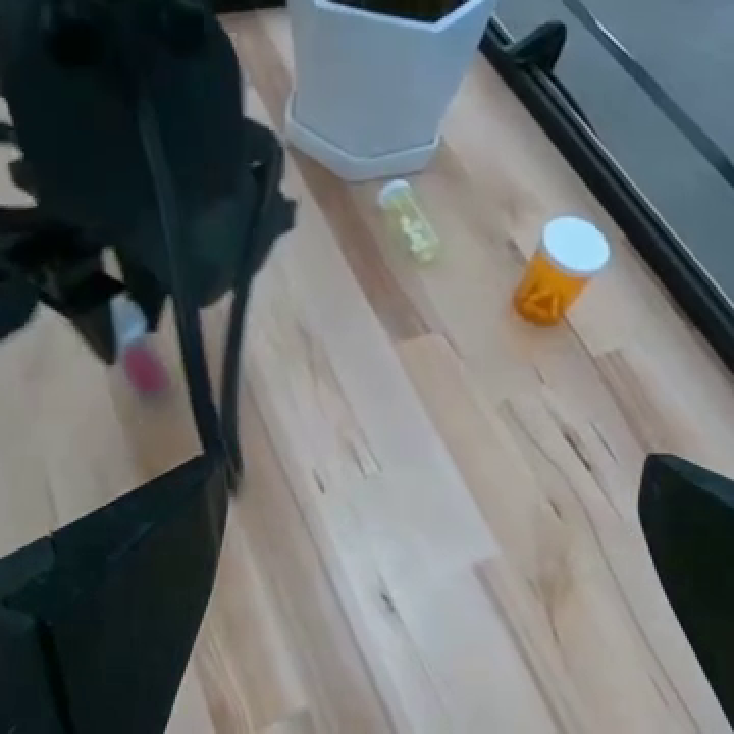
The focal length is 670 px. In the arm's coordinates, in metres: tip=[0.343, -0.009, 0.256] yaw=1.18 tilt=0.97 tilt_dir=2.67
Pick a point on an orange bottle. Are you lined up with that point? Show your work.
Orange bottle: at (573, 253)
Where the gripper would land if lowered straight down: (333, 711)
Gap right in the picture ≈ 0.136 m
Gap up in the picture ≈ 0.253 m
Picture right, in the arm's axes = (cos(yaw), sin(yaw)) = (cos(1.18), sin(1.18)) = (0.381, 0.925)
Picture up, in the arm's axes = (-sin(yaw), cos(yaw)) = (-0.925, 0.381)
Move = gap right × picture right + gap up × picture up = 0.136 × (0.381, 0.925) + 0.253 × (-0.925, 0.381) = (-0.182, 0.222) m
Target = tip + move = (0.343, -0.009) + (-0.182, 0.222) = (0.161, 0.213) m
Length of the move = √((-0.182)² + 0.222²) = 0.287 m
Lined up (within 0.02 m)? 0.287 ≥ 0.02, so no
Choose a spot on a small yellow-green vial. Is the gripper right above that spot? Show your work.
Small yellow-green vial: at (396, 196)
Where the gripper would land if lowered straight down: (333, 711)
Gap right in the picture ≈ 0.029 m
Gap up in the picture ≈ 0.334 m
Picture right, in the arm's axes = (cos(yaw), sin(yaw)) = (cos(1.18), sin(1.18)) = (0.381, 0.925)
Picture up, in the arm's axes = (-sin(yaw), cos(yaw)) = (-0.925, 0.381)
Move = gap right × picture right + gap up × picture up = 0.029 × (0.381, 0.925) + 0.334 × (-0.925, 0.381) = (-0.298, 0.154) m
Target = tip + move = (0.343, -0.009) + (-0.298, 0.154) = (0.045, 0.145) m
Length of the move = √((-0.298)² + 0.154²) = 0.335 m
Lined up (within 0.02 m)? 0.335 ≥ 0.02, so no
